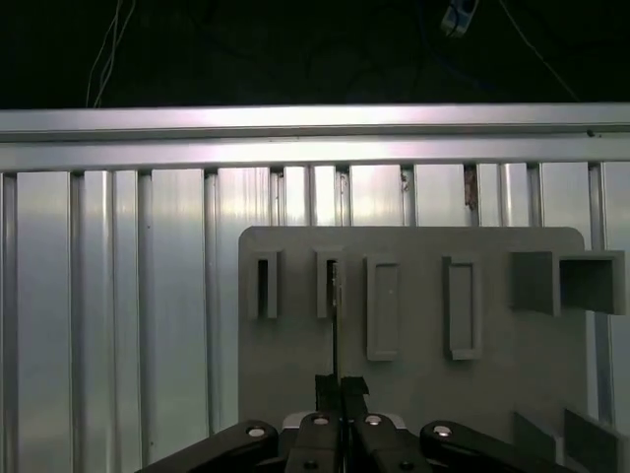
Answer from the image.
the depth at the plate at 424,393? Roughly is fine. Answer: about 23 cm
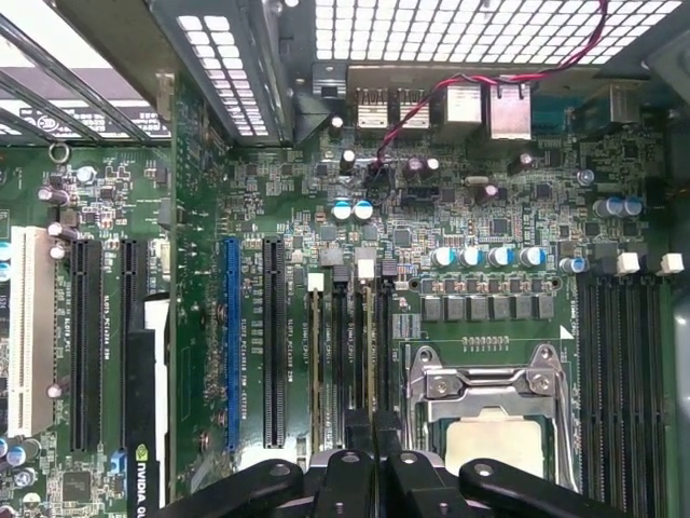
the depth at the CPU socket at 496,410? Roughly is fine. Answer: about 19 cm
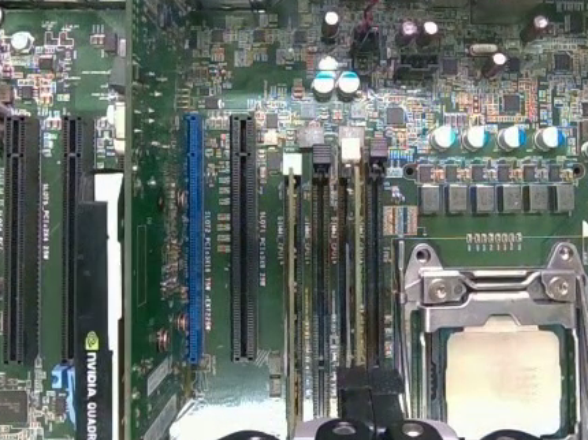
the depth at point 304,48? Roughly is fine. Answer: about 21 cm
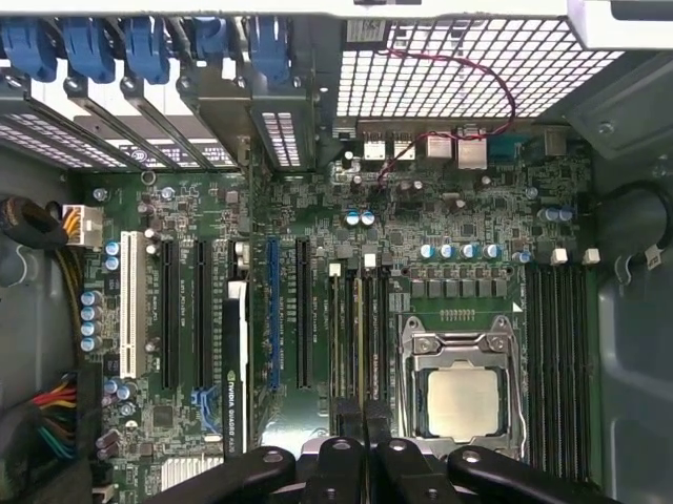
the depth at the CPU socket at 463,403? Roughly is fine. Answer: about 25 cm
